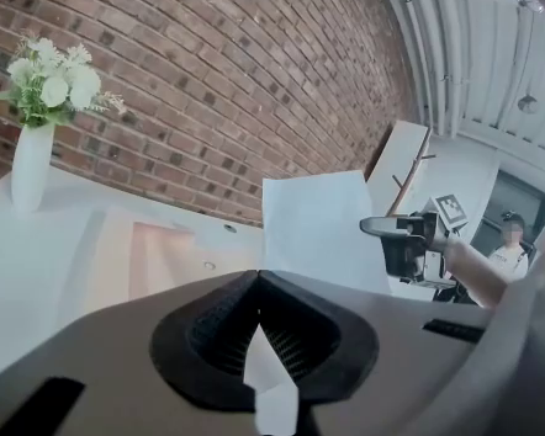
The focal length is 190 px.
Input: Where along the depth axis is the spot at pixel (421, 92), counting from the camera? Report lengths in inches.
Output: 59.4
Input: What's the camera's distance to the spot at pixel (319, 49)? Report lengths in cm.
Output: 62.5
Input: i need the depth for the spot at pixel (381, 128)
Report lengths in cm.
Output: 129.7
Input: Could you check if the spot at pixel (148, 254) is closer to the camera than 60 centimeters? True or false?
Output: true
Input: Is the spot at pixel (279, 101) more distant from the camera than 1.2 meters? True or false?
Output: false
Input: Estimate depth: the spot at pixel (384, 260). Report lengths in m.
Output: 0.301
